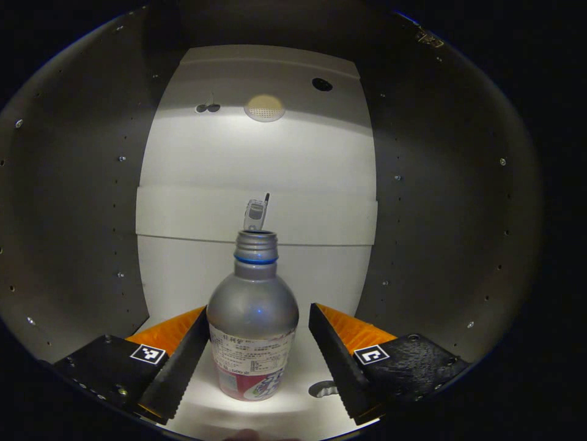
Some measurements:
<question>Given 10 cm, is the small phone-shaped sticker at pixel 255,214 nearer the camera than that?</question>
<answer>no</answer>
<question>how far is the small phone-shaped sticker at pixel 255,214 from the spot at 131,237 in real life
I need it in centimetres. Use a full sentence.</question>
<answer>The small phone-shaped sticker at pixel 255,214 lies at a distance from the spot at 131,237 of about 16.9 cm.</answer>
<question>Distance of the pale back panel at pixel 255,153 from the lens, in centimetres? Use a full sentence.</question>
<answer>The z-distance from the camera to the pale back panel at pixel 255,153 is 23.0 cm.</answer>
<question>For this image, determine the depth of the bottle at pixel 252,324. I need it in centimetres. Use a full sentence.</question>
<answer>In camera coordinates, the bottle at pixel 252,324 has a depth of 8.8 cm.</answer>
<question>Tell me the distance between the camera and the spot at 131,237. I need it in centimetres. Use a full sentence.</question>
<answer>The spot at 131,237 appears at a camera distance of 18.7 cm.</answer>
<question>Is the spot at 269,280 nearer than 6 cm to the camera or not?</question>
<answer>no</answer>
<question>Estimate depth: the spot at 299,144. I need it in centimetres. Use a full sentence.</question>
<answer>From the lens, the spot at 299,144 is about 24.3 cm away.</answer>
